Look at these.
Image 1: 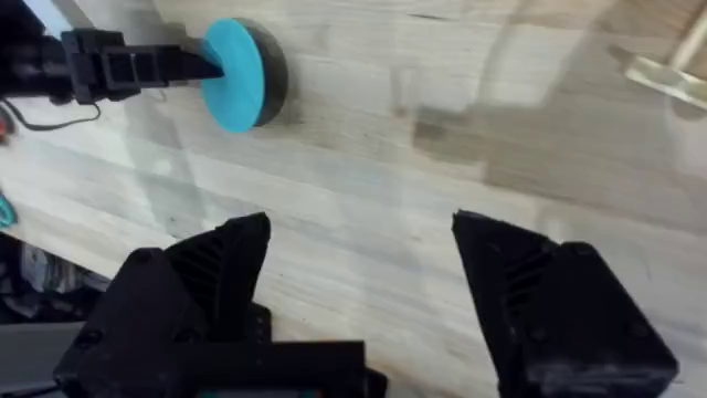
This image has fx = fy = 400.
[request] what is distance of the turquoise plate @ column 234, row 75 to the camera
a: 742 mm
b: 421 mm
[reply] b: 421 mm
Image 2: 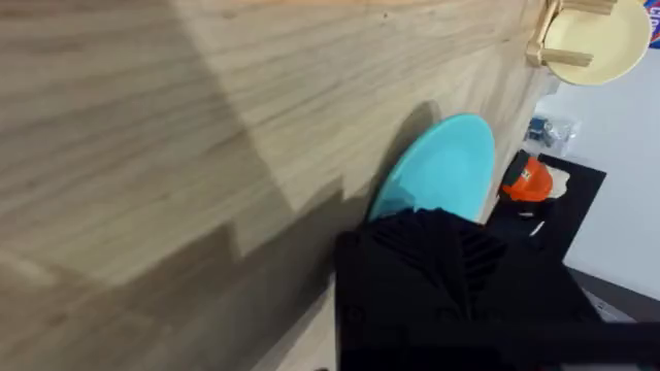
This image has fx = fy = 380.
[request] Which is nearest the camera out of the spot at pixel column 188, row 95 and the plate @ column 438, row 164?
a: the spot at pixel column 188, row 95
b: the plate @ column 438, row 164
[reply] a: the spot at pixel column 188, row 95
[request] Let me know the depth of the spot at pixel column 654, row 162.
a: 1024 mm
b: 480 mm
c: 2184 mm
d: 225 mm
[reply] c: 2184 mm
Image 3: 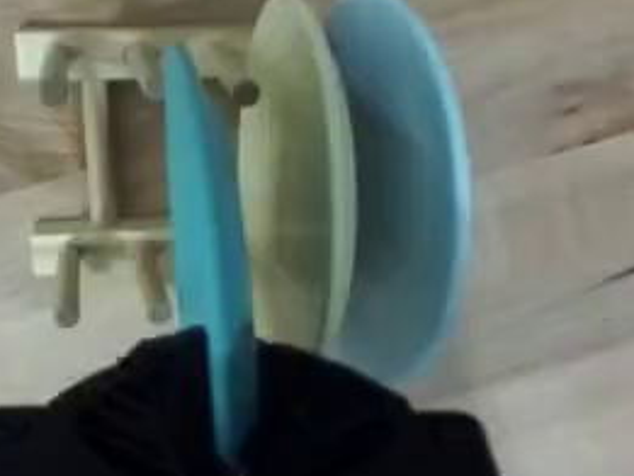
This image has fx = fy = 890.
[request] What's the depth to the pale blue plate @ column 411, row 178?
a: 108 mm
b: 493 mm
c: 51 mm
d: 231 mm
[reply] d: 231 mm
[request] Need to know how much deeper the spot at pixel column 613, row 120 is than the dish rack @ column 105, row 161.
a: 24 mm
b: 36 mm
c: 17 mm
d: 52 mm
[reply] d: 52 mm
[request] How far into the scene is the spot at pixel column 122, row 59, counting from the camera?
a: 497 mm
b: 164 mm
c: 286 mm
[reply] c: 286 mm
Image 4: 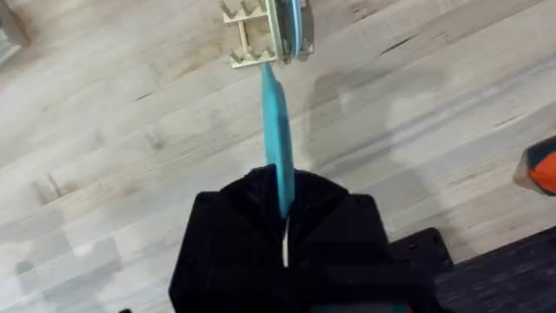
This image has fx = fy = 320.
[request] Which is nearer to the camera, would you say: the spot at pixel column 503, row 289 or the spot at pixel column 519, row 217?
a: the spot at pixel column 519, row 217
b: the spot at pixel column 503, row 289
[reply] a: the spot at pixel column 519, row 217
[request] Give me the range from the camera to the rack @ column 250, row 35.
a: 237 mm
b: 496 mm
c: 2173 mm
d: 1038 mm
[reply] b: 496 mm
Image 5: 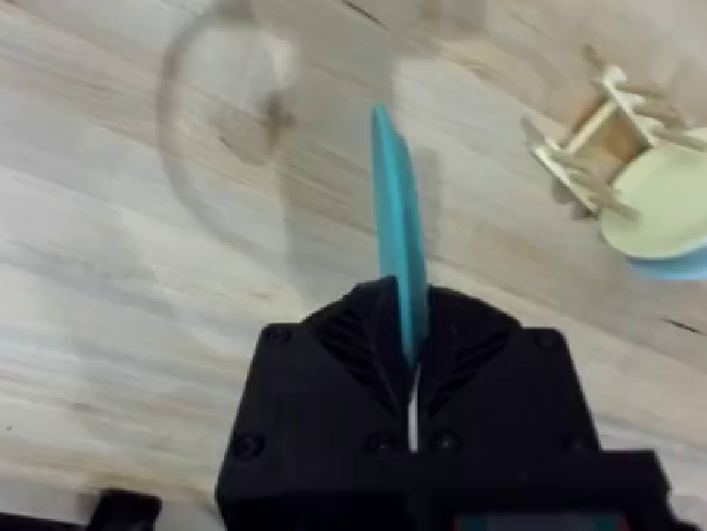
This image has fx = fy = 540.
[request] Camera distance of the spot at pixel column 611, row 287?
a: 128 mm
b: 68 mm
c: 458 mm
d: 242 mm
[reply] c: 458 mm
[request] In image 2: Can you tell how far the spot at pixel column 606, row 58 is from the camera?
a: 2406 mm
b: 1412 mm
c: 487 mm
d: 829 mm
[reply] c: 487 mm
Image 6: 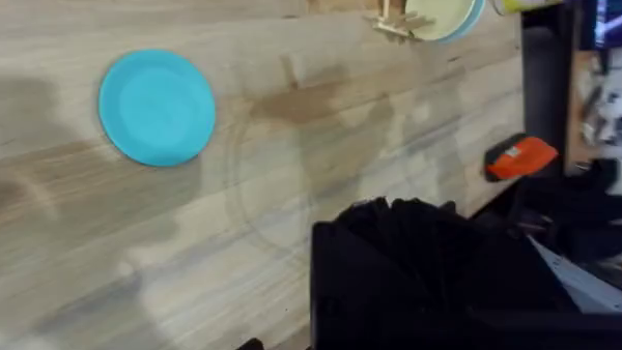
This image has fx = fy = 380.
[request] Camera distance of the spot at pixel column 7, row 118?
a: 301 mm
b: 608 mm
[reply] a: 301 mm
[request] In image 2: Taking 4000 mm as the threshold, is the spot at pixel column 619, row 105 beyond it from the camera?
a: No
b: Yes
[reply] a: No
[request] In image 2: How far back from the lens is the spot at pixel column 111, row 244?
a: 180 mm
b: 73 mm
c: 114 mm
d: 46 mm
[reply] b: 73 mm
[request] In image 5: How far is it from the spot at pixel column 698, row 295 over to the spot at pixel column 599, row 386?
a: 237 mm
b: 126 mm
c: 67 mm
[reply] b: 126 mm
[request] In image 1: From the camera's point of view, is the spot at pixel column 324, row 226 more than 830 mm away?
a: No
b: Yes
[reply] a: No
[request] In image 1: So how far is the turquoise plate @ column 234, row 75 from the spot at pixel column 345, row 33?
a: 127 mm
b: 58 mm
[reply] a: 127 mm
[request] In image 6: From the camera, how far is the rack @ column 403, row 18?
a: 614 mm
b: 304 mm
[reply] a: 614 mm
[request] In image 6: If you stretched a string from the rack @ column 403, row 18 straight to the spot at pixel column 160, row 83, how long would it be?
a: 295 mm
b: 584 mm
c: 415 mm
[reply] c: 415 mm
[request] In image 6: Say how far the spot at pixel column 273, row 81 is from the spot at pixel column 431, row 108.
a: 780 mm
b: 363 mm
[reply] b: 363 mm
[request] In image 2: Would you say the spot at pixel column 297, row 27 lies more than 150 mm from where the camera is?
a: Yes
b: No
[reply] b: No
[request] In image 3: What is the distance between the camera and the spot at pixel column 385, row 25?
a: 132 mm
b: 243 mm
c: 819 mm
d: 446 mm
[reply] b: 243 mm
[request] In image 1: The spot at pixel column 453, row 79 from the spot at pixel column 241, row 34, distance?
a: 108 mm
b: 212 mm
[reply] b: 212 mm
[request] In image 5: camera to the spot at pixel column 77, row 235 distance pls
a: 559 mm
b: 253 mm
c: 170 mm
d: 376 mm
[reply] d: 376 mm
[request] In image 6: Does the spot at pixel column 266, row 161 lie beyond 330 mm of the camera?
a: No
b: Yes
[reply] b: Yes
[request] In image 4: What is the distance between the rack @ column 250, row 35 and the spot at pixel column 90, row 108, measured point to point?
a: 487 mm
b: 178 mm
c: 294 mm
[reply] c: 294 mm
